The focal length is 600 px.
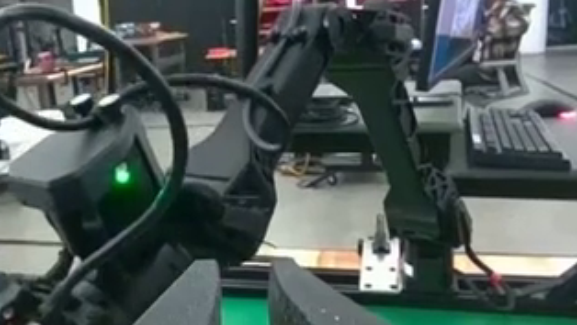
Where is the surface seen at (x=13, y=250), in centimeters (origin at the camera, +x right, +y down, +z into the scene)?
(-152.1, 48.8, 309.2)

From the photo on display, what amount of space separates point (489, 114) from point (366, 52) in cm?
95.5

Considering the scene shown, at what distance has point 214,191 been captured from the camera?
13.78 inches

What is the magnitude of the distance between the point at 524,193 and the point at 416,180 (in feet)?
1.69

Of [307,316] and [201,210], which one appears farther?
[201,210]

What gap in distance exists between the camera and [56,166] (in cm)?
28.8

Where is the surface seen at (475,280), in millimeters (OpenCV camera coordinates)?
(223, 144, 766)

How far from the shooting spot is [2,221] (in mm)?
3556

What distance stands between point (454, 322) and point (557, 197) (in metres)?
0.48

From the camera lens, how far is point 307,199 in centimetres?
371.7

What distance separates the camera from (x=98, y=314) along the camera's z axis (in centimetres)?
29.7

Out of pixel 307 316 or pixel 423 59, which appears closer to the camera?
pixel 307 316

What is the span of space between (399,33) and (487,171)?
0.64m

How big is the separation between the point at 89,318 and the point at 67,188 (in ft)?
0.23

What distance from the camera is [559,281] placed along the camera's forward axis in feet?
2.39

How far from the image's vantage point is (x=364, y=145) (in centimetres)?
115.7

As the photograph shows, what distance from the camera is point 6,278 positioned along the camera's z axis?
9.85 inches

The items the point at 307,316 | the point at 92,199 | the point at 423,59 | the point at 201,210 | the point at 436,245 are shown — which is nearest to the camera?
the point at 307,316

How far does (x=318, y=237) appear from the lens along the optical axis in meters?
3.14

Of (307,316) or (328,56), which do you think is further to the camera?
(328,56)

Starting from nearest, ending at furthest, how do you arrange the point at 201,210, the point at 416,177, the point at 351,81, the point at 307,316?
1. the point at 307,316
2. the point at 201,210
3. the point at 351,81
4. the point at 416,177

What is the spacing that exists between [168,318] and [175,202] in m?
0.27

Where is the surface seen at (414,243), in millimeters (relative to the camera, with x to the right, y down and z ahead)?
(149, 99, 758)
